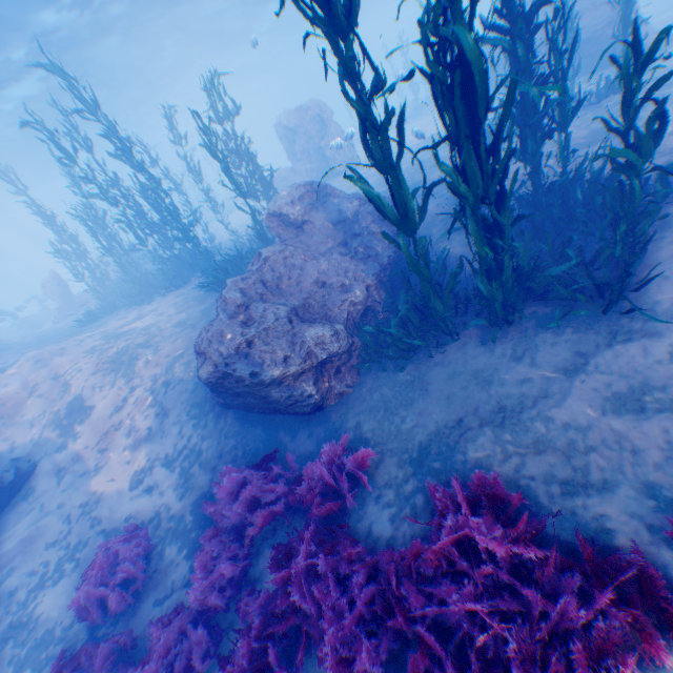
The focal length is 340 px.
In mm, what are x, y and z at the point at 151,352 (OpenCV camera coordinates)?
(-5326, 470, 9711)

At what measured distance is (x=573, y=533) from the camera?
330 cm

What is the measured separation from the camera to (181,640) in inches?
189

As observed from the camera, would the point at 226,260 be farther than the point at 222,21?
No

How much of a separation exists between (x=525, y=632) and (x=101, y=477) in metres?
8.49

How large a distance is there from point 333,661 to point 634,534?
9.95ft

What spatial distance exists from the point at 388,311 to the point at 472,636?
203 inches

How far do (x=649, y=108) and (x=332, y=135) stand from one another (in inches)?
620

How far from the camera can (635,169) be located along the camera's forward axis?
13.8 ft

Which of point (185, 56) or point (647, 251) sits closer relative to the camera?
point (647, 251)

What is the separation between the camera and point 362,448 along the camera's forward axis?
4.91 m

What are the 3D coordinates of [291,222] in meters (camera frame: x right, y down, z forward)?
(-1.21, -3.08, 9.09)

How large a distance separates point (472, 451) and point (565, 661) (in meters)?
2.19

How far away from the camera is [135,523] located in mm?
6707

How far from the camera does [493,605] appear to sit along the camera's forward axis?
288 cm

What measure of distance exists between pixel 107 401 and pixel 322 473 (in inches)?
285

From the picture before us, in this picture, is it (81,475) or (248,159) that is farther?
(248,159)

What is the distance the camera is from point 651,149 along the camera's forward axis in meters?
4.17

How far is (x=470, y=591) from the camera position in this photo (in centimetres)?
296

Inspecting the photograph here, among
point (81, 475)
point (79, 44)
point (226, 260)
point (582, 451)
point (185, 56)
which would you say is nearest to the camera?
point (582, 451)

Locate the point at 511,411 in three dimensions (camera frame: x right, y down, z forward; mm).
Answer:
(2439, 1047, 4688)

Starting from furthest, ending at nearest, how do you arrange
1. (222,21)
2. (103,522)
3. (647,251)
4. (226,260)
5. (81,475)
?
(222,21), (226,260), (81,475), (103,522), (647,251)

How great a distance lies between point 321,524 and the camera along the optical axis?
474 cm
